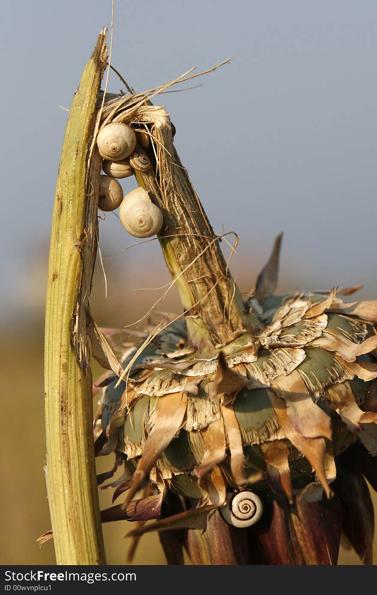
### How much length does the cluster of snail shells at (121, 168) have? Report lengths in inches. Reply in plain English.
The overall length of the cluster of snail shells at (121, 168) works out to 1.4 inches.

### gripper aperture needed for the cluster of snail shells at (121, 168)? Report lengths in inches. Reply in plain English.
Measured across, the cluster of snail shells at (121, 168) comes to 0.6 inches.

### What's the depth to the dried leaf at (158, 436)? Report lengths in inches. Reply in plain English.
Measured from the camera, the dried leaf at (158, 436) is 9.6 inches away.

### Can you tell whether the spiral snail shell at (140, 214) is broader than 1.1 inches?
No.

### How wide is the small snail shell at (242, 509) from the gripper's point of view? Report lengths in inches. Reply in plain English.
For the small snail shell at (242, 509), the width is 0.4 inches.

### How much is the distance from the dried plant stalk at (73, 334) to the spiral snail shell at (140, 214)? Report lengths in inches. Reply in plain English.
The distance separating the dried plant stalk at (73, 334) and the spiral snail shell at (140, 214) is roughly 1.6 inches.

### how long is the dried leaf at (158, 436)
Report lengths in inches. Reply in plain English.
From one end to the other, the dried leaf at (158, 436) is roughly 1.5 inches.

